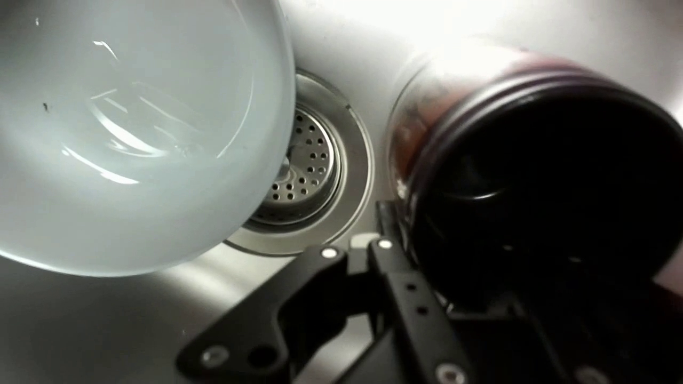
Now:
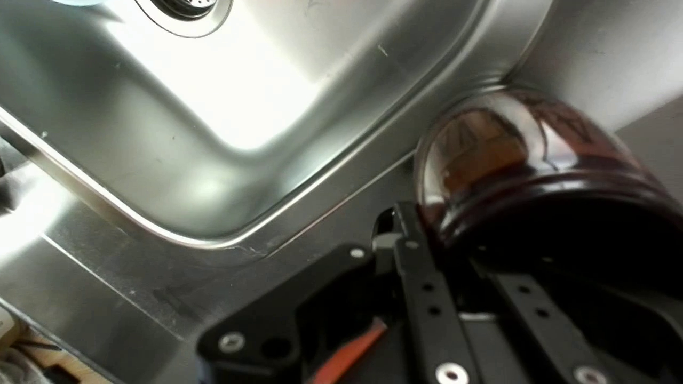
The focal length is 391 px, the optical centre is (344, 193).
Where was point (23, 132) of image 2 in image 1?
out of view
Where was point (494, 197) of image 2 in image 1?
moved
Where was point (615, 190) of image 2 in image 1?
moved
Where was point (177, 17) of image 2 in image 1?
[275, 227]
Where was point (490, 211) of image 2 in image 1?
moved
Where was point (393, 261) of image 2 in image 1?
on the gripper
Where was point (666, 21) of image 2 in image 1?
out of view
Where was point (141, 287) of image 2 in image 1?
out of view
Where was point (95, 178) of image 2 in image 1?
out of view
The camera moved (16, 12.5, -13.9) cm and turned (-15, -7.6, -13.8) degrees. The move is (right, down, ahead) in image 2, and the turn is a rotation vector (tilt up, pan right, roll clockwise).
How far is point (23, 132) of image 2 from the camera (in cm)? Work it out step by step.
In image 1: out of view, so can't triangulate
Estimated depth ≈ 32.1 cm
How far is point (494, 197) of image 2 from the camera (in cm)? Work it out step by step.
In image 1: it moved, so can't triangulate
Estimated depth ≈ 12.3 cm
